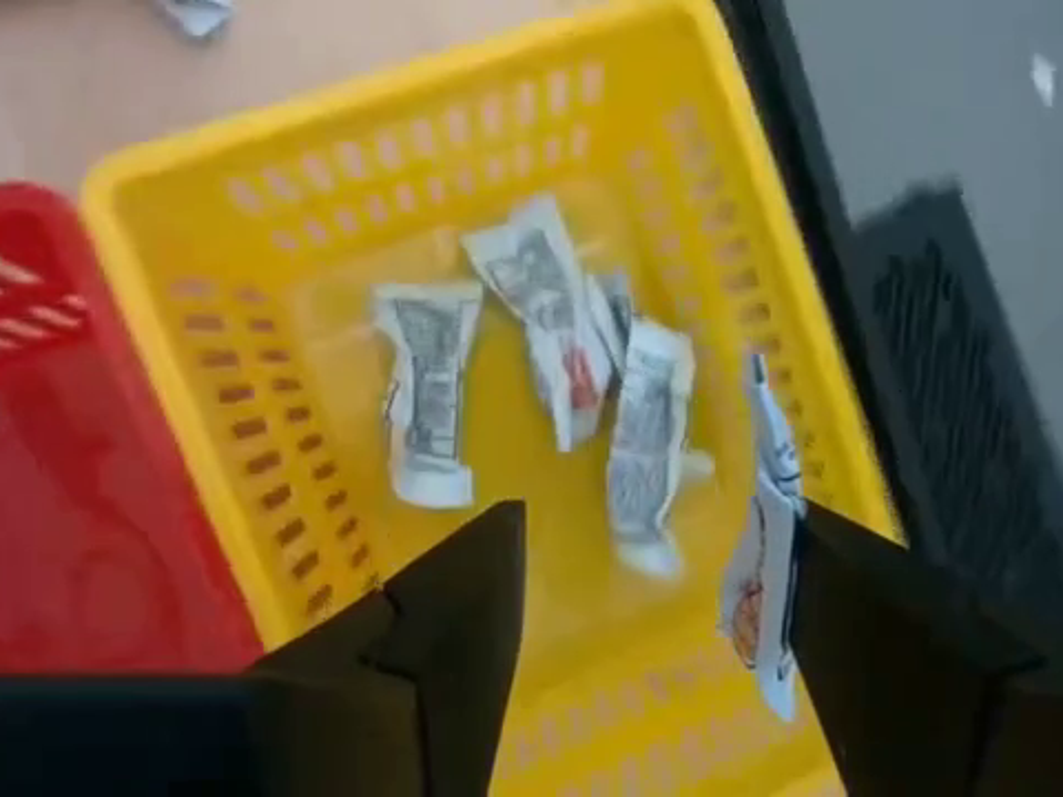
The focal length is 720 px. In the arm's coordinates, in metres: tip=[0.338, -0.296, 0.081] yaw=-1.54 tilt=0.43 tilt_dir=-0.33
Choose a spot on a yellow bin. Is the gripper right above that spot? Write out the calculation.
Yellow bin: at (264, 164)
Spot straight below the gripper: (573, 489)
Error right in the picture ≈ -0.062 m
Error up in the picture ≈ 0.061 m
Picture right, in the arm's axes = (cos(yaw), sin(yaw)) = (cos(-1.54), sin(-1.54)) = (0.031, -1.000)
Picture up, in the arm's axes = (-sin(yaw), cos(yaw)) = (1.000, 0.031)
Move = error right × picture right + error up × picture up = -0.062 × (0.031, -1.000) + 0.061 × (1.000, 0.031) = (0.059, 0.064) m
New position = tip + move = (0.338, -0.296) + (0.059, 0.064) = (0.397, -0.232) m
Distance to move = √(0.059² + 0.064²) = 0.087 m
Lined up (within 0.02 m)? 0.087 ≥ 0.02, so no
